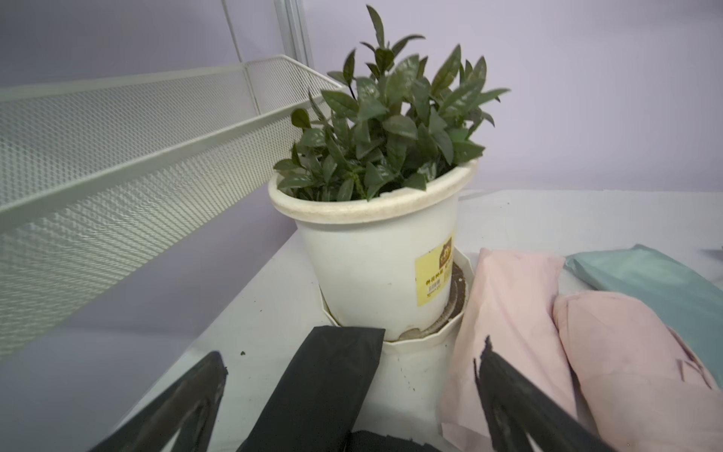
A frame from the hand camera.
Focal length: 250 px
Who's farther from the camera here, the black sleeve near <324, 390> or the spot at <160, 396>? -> The black sleeve near <324, 390>
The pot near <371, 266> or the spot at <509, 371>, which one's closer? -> The spot at <509, 371>
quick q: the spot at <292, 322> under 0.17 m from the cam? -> No
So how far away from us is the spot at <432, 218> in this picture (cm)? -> 16.2 cm
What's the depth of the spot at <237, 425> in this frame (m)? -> 0.195 m
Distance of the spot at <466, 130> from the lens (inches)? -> 6.1 in
